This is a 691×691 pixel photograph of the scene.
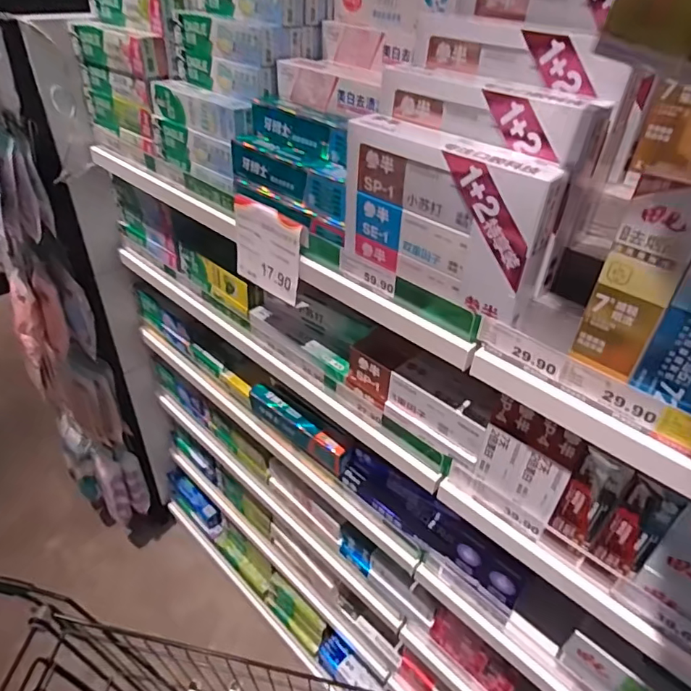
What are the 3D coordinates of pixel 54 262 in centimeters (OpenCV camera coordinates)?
(-67.0, -19.1, 115.0)

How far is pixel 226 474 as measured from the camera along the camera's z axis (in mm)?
1430

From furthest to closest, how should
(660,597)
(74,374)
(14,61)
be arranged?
(74,374), (14,61), (660,597)

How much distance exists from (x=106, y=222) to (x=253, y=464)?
66.5 centimetres

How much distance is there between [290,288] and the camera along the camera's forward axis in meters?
0.701

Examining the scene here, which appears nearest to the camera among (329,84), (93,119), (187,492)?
(329,84)

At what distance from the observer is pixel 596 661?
0.636 metres

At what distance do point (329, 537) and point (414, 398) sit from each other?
0.550 metres

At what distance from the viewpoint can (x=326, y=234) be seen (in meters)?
0.659

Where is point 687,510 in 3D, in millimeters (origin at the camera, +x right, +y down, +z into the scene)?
(327, 158, 477)

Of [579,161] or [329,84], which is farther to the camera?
[329,84]

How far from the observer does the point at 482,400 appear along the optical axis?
63.7 centimetres

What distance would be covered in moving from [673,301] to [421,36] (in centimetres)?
37.3

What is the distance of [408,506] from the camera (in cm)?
84.3

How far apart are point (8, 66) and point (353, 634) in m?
1.393

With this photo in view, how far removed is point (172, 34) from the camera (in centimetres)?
81.6

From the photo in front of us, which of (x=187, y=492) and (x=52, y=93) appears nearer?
(x=52, y=93)

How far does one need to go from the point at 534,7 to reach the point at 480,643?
0.905 m

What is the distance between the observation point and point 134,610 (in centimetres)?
166.1

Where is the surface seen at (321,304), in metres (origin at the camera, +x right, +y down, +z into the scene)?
(-0.038, -0.066, 0.809)

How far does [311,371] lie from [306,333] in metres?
0.070

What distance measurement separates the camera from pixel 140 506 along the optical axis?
170.6 cm
